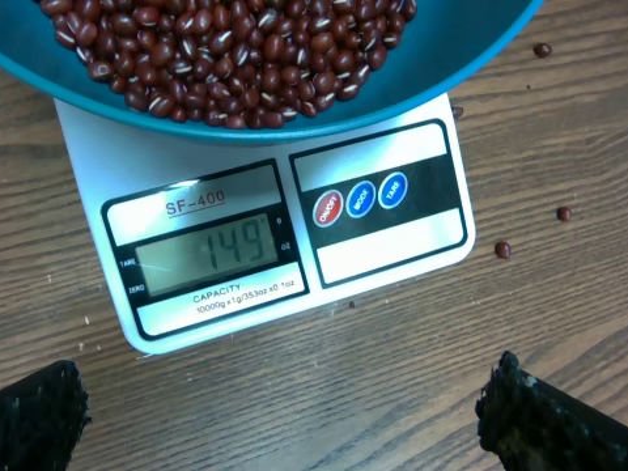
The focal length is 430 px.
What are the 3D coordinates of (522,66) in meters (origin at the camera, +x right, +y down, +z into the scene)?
(0.103, -0.084, 0.214)

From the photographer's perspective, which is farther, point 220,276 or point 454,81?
point 220,276

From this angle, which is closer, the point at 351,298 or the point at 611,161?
the point at 351,298

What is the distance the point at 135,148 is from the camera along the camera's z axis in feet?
0.51

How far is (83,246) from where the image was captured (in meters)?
0.17

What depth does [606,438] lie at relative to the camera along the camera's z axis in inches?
2.60

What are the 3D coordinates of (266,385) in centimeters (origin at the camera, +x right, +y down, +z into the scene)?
(-2.1, 6.5, 18.3)

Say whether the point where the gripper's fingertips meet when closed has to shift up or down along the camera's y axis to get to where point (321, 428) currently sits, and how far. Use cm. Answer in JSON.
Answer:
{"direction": "down", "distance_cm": 5.1}

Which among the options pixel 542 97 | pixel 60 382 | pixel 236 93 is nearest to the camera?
pixel 60 382

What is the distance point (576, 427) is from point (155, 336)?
0.14 metres

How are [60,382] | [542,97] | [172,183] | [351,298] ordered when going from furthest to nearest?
1. [542,97]
2. [351,298]
3. [172,183]
4. [60,382]

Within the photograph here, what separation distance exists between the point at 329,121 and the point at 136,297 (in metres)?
0.10

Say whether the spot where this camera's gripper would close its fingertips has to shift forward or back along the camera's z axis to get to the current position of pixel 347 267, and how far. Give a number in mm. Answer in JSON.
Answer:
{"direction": "forward", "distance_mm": 81}

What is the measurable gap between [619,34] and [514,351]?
0.17 metres

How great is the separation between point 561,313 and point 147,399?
0.646 ft

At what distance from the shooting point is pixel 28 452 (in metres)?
0.08

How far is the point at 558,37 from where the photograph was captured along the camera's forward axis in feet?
0.72

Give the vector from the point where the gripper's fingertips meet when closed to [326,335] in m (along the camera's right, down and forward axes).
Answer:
(0.011, 0.010, 0.094)

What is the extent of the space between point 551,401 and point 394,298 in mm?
117

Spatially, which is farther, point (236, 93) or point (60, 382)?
point (236, 93)

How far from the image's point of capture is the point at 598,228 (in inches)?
8.59

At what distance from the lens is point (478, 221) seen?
0.20 metres

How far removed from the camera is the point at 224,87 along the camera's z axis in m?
0.13

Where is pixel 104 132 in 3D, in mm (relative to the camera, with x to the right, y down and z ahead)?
(-77, -38, 152)

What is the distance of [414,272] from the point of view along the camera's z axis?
18.3 cm

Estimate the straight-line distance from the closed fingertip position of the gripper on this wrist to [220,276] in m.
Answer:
0.08

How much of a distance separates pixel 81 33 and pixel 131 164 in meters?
0.05
